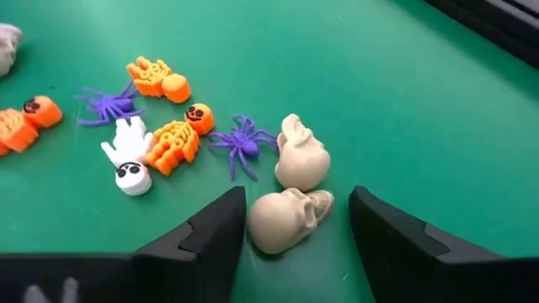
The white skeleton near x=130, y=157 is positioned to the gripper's left.
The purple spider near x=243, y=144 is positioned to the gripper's left.
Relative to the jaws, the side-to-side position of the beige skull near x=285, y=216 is 0.6 cm to the left.
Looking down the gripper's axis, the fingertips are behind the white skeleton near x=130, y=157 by 0.6 cm.
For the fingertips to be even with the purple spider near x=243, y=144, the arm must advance 1.5 cm.
